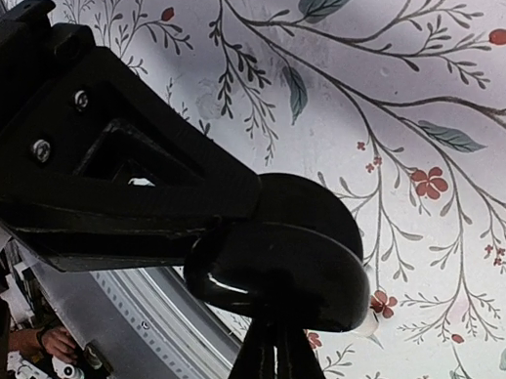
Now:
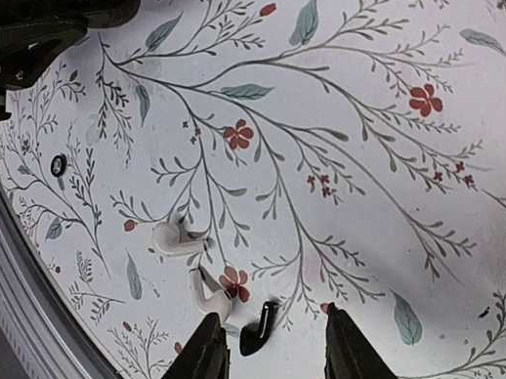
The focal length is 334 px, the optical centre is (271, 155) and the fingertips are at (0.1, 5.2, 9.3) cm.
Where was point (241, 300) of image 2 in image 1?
[383, 316]
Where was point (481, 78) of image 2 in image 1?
out of view
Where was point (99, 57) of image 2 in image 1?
out of view
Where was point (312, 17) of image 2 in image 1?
out of view
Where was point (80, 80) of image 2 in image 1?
[180, 24]
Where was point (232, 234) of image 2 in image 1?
[394, 269]
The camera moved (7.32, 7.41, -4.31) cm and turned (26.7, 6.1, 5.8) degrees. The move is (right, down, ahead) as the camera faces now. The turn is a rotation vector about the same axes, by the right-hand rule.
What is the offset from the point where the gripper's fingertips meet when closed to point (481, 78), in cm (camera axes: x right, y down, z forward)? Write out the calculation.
Same point in image 1: out of view, so can't triangulate
Depth by eye ≈ 11.8 cm
Right of the camera ≈ 8.8 cm
Down from the camera ≈ -3.2 cm
Offset = (right, down, depth) − fingertips = (8.8, -3.2, 11.8) − (0.1, 5.2, 9.3) = (8.7, -8.4, 2.5) cm
Between the fingers? no
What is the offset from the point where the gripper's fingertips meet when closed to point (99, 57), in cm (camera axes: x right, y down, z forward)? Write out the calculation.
Same point in image 1: out of view, so can't triangulate
Depth by eye ≈ 21.5 cm
Right of the camera ≈ -12.6 cm
Down from the camera ≈ -7.2 cm
Offset = (right, down, depth) − fingertips = (-12.6, -7.2, 21.5) − (0.1, 5.2, 9.3) = (-12.7, -12.4, 12.2) cm
Between the fingers? no
